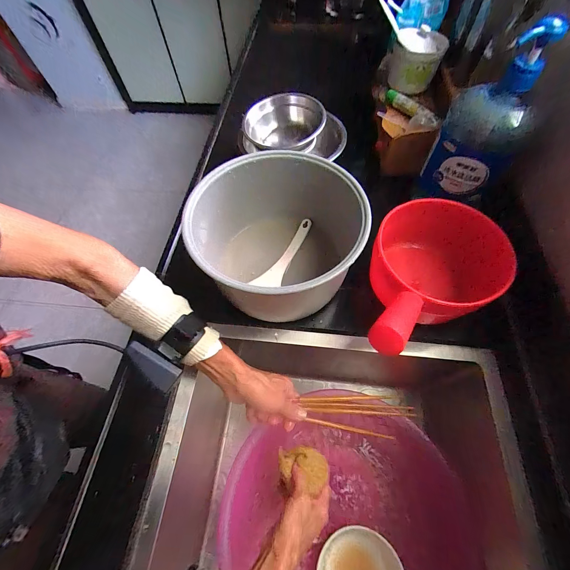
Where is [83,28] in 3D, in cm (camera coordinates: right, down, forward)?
(-127.9, -162.9, 173.5)

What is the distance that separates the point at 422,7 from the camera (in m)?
0.58

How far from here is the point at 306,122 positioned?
1.876ft

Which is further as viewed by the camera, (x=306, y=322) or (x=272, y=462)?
(x=272, y=462)

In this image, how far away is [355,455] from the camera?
0.51 m

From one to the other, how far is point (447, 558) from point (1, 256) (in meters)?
0.68

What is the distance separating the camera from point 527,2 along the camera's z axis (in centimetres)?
37.5

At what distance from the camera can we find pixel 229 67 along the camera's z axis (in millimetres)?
1699

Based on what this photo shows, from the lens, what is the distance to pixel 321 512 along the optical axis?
0.36 metres

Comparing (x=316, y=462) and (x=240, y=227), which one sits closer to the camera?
(x=316, y=462)

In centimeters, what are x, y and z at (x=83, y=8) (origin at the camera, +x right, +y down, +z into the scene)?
(-122.9, -168.8, 167.3)

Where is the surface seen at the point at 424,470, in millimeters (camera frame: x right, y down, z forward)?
(255, 340, 501)

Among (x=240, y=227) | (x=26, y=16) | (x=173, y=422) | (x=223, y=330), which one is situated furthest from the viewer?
(x=26, y=16)

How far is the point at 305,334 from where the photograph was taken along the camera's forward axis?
16.81 inches

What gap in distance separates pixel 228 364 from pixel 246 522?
1.009ft

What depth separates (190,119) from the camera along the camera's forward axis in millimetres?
2157

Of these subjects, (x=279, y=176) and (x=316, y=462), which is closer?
(x=316, y=462)

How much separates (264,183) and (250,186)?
0.98 inches

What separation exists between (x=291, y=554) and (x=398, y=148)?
0.66 m

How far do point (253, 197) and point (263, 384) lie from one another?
304mm

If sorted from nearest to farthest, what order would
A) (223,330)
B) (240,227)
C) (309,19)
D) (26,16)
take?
(223,330)
(240,227)
(309,19)
(26,16)

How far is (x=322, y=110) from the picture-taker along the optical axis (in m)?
0.55

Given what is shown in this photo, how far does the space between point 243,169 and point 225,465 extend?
1.740 ft
